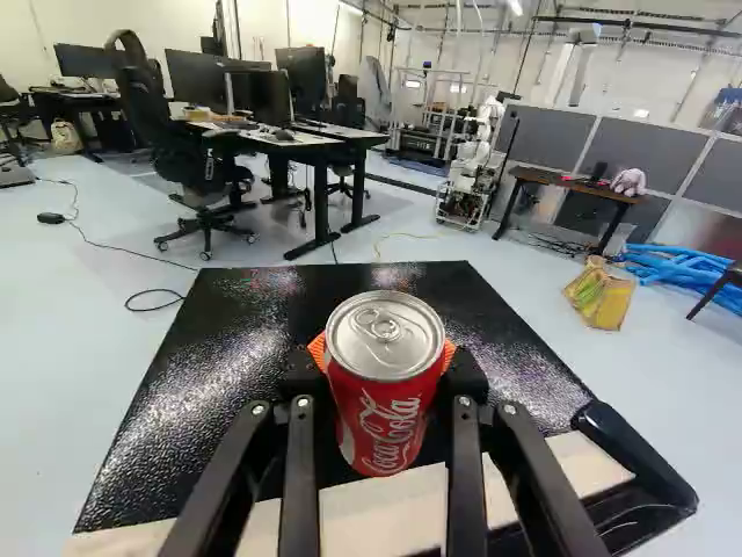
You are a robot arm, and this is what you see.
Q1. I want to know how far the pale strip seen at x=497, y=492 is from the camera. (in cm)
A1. Roughly 22.0cm from the viewpoint.

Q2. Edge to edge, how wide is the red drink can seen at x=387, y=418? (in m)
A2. Probably around 0.050m.

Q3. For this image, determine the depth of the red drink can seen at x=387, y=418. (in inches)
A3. It's roughly 5.2in from the lens.

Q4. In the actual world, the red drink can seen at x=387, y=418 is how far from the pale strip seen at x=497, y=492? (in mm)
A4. My estimate is 161mm.

